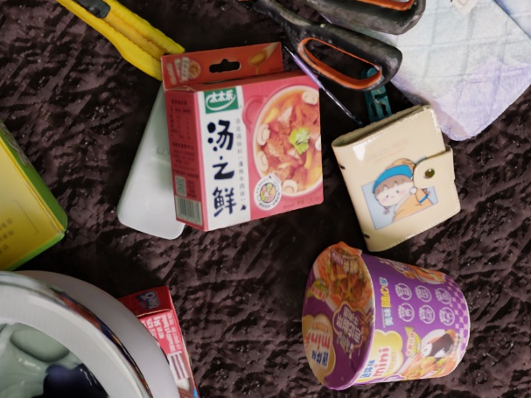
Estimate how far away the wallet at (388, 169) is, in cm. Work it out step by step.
Endpoints: (381, 119), (422, 232)
True size: about 9.5 cm
Size in the image = sqrt((422 - 381)^2 + (232 - 119)^2) = 120 px
Focal length: about 800 px
Distance from the camera = focal length * true size / size in the image = 800 * 9.5 / 120 = 63.3 cm
